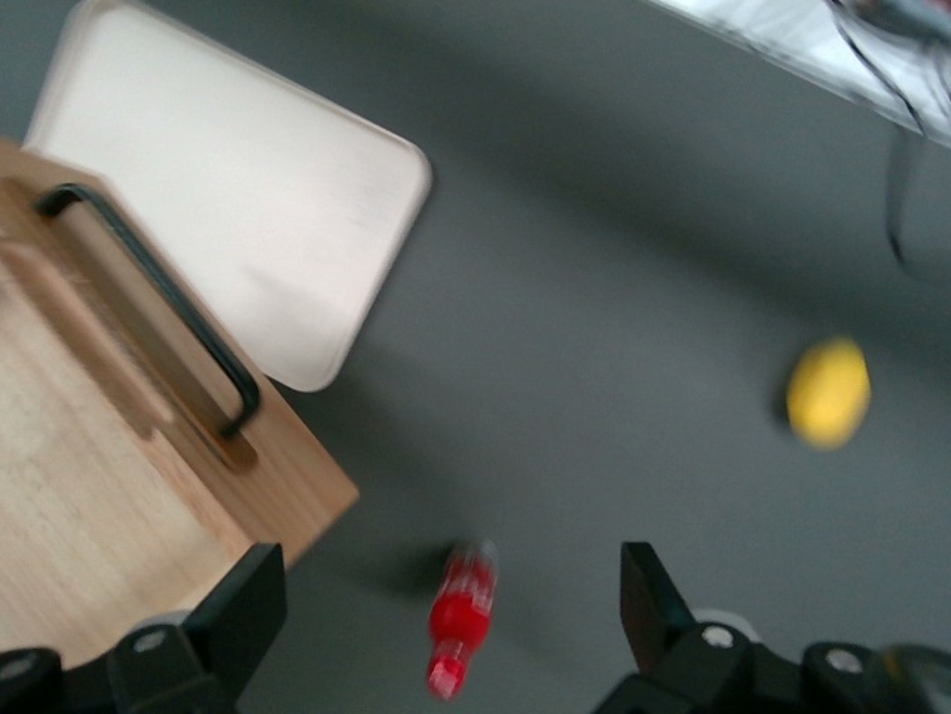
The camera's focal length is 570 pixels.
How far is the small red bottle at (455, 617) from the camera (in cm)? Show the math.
Physical size ≈ 5.2 cm
Edges: (430, 609), (490, 629)
Size in the image = √((490 − 430)² + (629 − 609)²) = 63 px
Depth = focal length × physical size / size in the image = 570 × 5.2 / 63 = 47.0 cm
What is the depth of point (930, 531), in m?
0.551
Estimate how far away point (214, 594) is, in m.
0.115
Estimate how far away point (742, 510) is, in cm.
56.5
